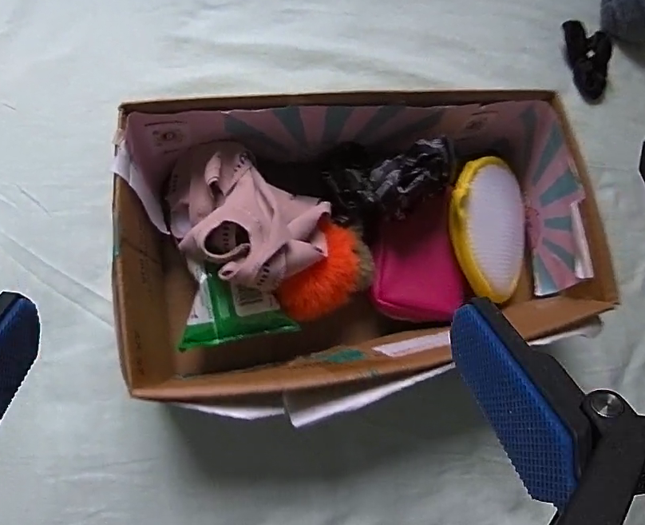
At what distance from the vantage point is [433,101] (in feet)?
1.00

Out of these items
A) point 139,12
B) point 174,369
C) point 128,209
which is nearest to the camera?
point 128,209

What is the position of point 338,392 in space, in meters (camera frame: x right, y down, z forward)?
(0.010, 0.072, 0.264)

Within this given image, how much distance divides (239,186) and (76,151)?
0.16 meters

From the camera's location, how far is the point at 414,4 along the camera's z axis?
446 mm

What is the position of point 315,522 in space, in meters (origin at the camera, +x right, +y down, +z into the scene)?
(0.002, 0.196, 0.332)

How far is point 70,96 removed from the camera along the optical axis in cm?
36.4

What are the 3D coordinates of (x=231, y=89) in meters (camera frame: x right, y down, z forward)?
(-0.075, -0.146, 0.391)

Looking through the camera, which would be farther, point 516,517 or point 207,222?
point 516,517

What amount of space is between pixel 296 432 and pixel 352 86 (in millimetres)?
289

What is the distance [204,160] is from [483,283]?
0.678 feet

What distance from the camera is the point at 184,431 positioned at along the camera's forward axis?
329 mm

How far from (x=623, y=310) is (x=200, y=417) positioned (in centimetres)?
39.3

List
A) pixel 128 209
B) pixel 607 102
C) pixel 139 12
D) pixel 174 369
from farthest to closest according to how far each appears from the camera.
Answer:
1. pixel 607 102
2. pixel 139 12
3. pixel 174 369
4. pixel 128 209

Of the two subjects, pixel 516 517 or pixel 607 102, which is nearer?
pixel 516 517

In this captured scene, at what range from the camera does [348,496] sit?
34.0 cm

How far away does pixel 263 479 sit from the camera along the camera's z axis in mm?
332

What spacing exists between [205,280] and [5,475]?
227 mm

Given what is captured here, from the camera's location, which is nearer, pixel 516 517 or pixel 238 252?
pixel 238 252

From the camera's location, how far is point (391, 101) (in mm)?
298

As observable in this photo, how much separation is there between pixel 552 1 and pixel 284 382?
1.734 feet

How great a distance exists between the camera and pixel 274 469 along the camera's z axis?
1.100 feet

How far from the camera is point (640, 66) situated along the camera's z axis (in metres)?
0.49
